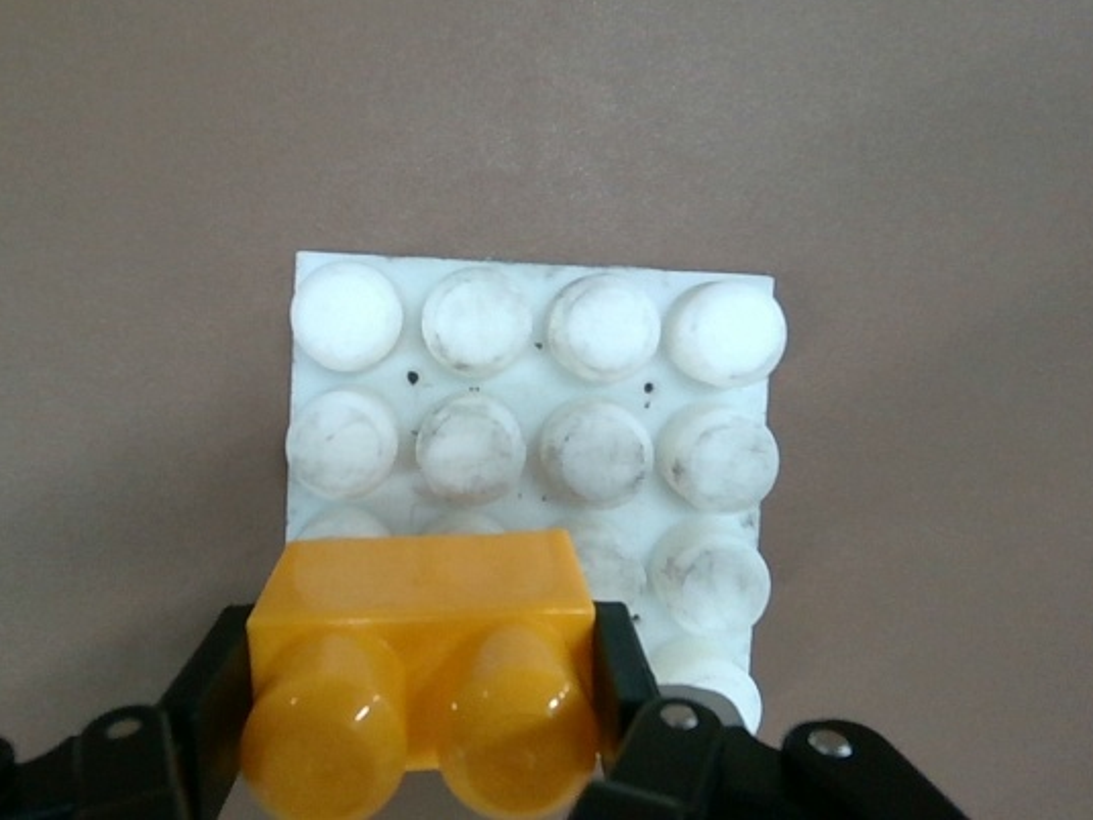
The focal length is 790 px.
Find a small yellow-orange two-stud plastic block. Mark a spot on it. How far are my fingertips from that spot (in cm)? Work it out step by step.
Where the fingertips would meet: at (427, 638), depth ≈ 16.4 cm
Small yellow-orange two-stud plastic block: at (433, 651), depth ≈ 13.9 cm
Forward = object depth − fingertip depth = 13.9 − 16.4 = -2.5 cm
Right of the fingertips ≈ 0.3 cm
Down from the fingertips ≈ -0.7 cm
Total distance = √(forward² + right² + down²) = √((-2.5)² + 0.3² + (-0.7)²) = 2.6 cm
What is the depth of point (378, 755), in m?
0.124
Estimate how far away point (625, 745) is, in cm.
10.6
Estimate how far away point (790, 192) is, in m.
0.217
